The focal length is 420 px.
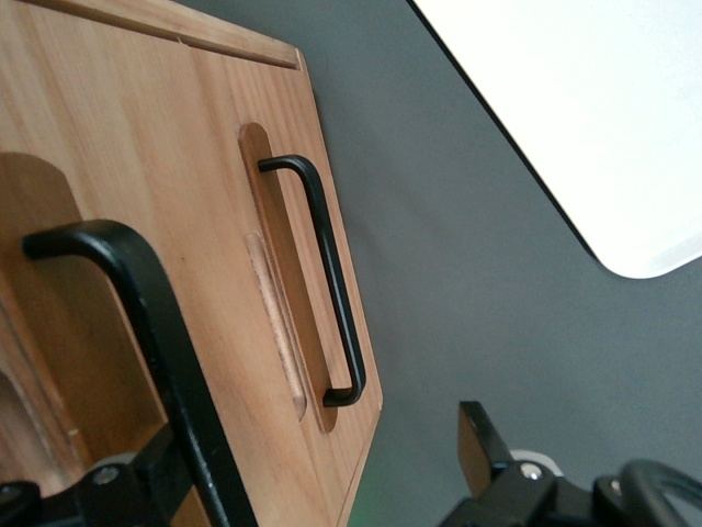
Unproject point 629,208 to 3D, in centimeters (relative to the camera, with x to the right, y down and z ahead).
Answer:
(20.5, -4.2, 31.5)

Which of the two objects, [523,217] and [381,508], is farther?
[381,508]

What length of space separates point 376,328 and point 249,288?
20.7 cm

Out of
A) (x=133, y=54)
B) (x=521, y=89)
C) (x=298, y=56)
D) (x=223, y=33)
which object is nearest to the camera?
(x=133, y=54)

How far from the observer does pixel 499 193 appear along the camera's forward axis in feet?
1.110

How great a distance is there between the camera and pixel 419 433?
43.8 centimetres

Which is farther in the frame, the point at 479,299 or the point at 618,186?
the point at 479,299

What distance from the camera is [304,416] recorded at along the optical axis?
267 millimetres

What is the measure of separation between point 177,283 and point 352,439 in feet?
0.741

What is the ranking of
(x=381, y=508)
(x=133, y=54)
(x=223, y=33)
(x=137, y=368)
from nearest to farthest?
(x=137, y=368)
(x=133, y=54)
(x=223, y=33)
(x=381, y=508)

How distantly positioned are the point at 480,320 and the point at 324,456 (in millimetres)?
181

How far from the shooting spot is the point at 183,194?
0.183 meters

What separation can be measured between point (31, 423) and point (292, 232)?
0.581 ft

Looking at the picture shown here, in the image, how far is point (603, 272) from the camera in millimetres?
337

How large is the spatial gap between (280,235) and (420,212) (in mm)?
147

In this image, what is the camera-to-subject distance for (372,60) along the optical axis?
32.9cm

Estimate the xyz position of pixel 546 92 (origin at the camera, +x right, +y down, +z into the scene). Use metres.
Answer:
(0.138, -0.124, 0.304)

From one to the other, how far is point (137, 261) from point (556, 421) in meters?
0.400

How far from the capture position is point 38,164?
0.121m

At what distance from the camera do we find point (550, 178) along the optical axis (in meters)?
0.322

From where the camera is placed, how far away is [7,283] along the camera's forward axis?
108 mm

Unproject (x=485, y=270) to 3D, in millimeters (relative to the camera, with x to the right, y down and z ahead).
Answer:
(111, 6, 362)
